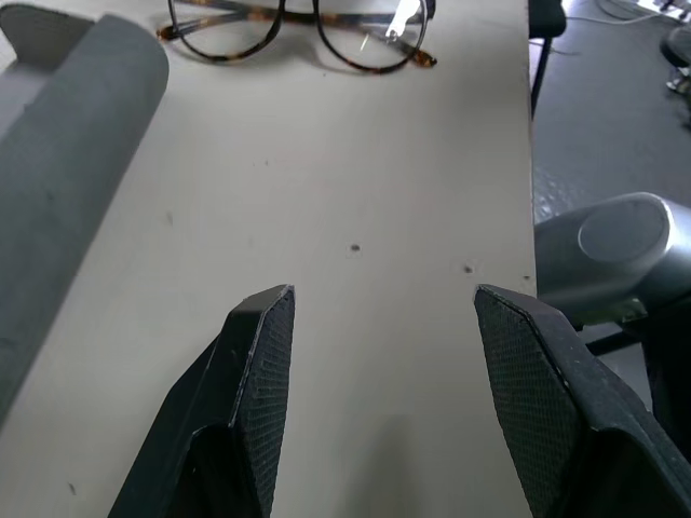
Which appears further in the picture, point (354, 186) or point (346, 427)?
point (354, 186)

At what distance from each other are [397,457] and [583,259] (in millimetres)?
278

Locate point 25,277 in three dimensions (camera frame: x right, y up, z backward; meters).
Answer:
(-0.082, -0.005, -0.108)

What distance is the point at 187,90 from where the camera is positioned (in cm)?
18.1

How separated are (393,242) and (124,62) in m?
0.11

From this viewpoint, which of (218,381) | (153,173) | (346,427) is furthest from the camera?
(153,173)

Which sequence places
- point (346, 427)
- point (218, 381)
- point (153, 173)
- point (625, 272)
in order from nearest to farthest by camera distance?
point (218, 381)
point (346, 427)
point (153, 173)
point (625, 272)

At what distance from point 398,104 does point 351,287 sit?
0.318ft

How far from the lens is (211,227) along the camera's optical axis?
0.14 meters

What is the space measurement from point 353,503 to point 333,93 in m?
0.16

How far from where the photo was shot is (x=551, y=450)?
0.215 feet

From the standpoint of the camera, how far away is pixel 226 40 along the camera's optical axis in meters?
0.20

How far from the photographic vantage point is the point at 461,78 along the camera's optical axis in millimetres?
201

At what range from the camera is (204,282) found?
13.1 cm

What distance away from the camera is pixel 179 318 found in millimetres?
123

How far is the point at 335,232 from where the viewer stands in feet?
0.48

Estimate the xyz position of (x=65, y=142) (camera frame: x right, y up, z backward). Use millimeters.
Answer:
(-81, 34, -122)

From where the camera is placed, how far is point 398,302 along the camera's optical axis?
131 mm

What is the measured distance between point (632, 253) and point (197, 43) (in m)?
0.30

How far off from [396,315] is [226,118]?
0.356ft

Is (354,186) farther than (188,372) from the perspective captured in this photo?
Yes

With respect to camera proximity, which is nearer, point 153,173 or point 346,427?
point 346,427

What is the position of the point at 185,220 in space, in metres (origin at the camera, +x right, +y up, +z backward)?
(-0.054, 0.013, -0.143)
